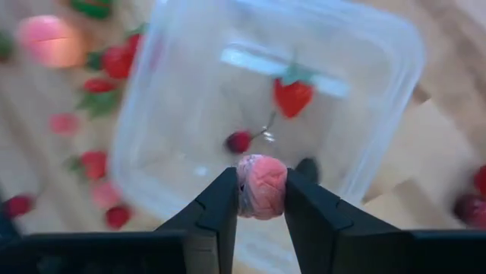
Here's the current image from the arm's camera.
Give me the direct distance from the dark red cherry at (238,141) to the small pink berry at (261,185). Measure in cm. About 13.4 cm.
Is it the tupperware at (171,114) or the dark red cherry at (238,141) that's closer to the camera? Should be the dark red cherry.
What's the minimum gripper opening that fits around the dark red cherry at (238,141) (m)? 0.024 m wide.
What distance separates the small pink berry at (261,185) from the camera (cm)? 8.7 cm, roughly.
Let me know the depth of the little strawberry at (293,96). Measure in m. Close to 0.202 m.
